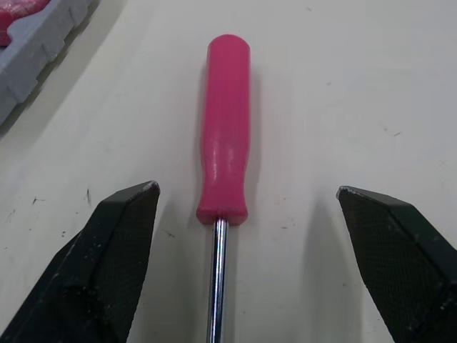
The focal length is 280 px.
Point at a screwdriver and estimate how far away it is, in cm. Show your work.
Location: (224, 129)
Endpoints: (202, 188), (243, 189)
Size in the image = √((243 − 202)² + (189 − 188)²) = 41 px
Real size ≈ 1.6 cm
Distance from the camera = focal length × real size / size in the image = 280 × 1.6 / 41 = 10.9 cm
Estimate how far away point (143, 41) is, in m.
0.155
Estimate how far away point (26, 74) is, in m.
0.124
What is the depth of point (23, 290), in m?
0.099
